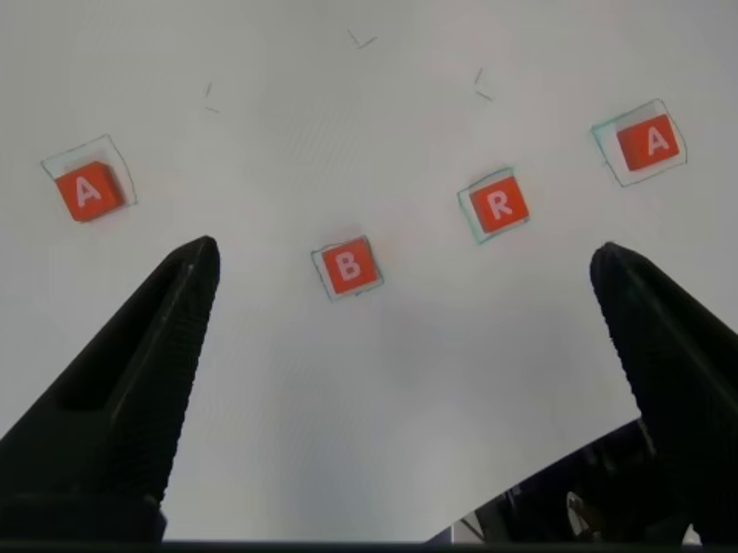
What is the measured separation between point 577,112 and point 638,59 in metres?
0.059

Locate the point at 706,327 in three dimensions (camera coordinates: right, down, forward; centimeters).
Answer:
(6.3, 1.0, 9.3)

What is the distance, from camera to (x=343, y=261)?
328 mm

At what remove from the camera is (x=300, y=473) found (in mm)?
346

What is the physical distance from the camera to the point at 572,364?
0.357 meters

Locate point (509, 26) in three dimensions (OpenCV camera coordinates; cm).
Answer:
(9.7, -17.3, 34.2)

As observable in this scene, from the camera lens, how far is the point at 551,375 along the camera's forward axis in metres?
0.356

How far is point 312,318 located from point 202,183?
118 millimetres

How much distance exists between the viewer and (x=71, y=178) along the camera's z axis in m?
0.312

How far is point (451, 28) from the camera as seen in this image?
1.114 feet

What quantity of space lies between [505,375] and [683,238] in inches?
6.42

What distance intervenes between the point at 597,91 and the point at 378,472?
310mm

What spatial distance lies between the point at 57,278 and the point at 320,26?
0.806ft

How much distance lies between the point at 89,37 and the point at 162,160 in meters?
0.093

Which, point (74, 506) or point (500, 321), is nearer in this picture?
point (74, 506)

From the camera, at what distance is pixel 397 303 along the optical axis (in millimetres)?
346

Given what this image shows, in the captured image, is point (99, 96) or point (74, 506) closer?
point (74, 506)

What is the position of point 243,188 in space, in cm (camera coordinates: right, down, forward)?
(-8.5, -6.0, 33.5)

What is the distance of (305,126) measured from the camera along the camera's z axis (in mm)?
336

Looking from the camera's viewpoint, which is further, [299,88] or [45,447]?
[299,88]

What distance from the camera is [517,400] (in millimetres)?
355
